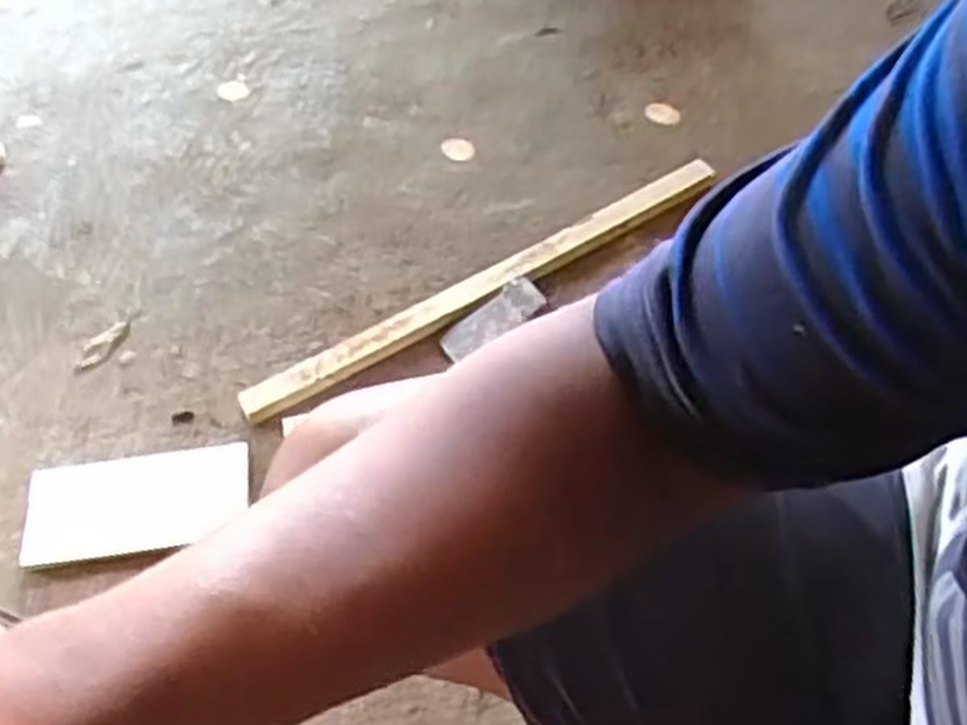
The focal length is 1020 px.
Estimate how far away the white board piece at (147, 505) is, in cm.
96.7
